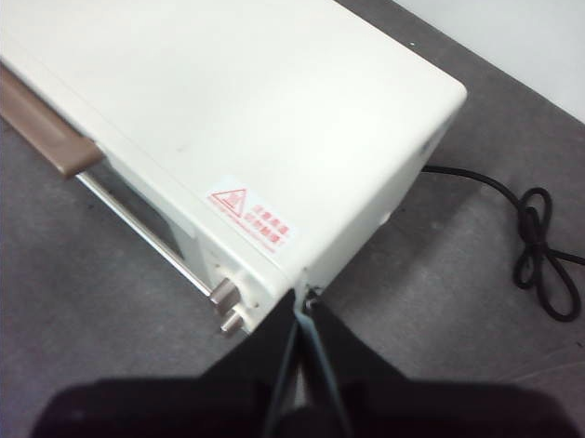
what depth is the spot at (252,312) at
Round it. 28cm.
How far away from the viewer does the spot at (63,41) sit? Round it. Roughly 27cm.
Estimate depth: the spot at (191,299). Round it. 41cm.
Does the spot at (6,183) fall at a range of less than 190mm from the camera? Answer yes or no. No.
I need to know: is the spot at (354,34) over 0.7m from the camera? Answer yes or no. No.
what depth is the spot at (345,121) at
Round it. Roughly 26cm from the viewpoint.
